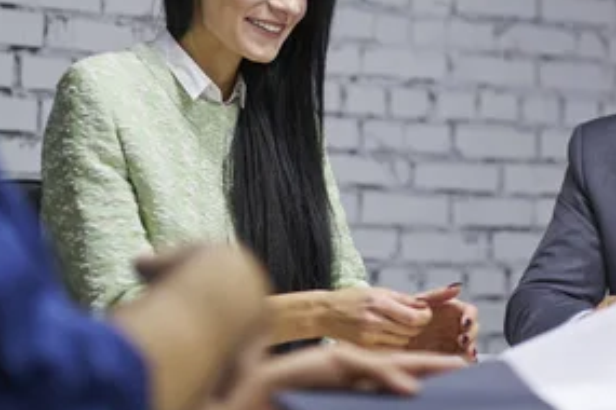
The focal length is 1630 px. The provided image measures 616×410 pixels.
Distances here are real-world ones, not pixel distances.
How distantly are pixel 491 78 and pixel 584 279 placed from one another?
5.51 feet

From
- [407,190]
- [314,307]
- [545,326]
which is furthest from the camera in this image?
[407,190]

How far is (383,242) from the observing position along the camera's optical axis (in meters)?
4.41

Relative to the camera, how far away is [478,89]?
15.1 ft

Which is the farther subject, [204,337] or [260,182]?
[260,182]

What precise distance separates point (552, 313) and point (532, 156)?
1.94 m

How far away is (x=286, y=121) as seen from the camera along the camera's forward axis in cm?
289

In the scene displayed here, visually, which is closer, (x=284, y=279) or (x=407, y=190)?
(x=284, y=279)

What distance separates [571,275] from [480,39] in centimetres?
170

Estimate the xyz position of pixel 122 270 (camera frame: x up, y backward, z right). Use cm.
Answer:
(-10, -248, -28)

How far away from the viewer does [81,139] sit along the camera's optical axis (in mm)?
2611

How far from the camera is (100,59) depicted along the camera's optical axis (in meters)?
2.70

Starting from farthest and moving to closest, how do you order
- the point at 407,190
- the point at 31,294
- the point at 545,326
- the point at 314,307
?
the point at 407,190 > the point at 545,326 > the point at 314,307 > the point at 31,294

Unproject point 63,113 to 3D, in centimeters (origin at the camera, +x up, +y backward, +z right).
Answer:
(15, -266, -39)

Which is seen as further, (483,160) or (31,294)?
(483,160)

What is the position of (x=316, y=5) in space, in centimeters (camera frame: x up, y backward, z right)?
(36, -296, 2)

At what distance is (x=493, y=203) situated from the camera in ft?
15.2

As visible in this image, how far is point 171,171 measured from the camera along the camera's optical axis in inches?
105

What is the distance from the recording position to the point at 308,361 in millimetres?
1328

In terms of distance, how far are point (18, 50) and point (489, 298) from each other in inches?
61.6

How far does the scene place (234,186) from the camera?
277cm

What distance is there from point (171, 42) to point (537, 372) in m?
1.54

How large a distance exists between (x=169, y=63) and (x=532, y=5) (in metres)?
2.13
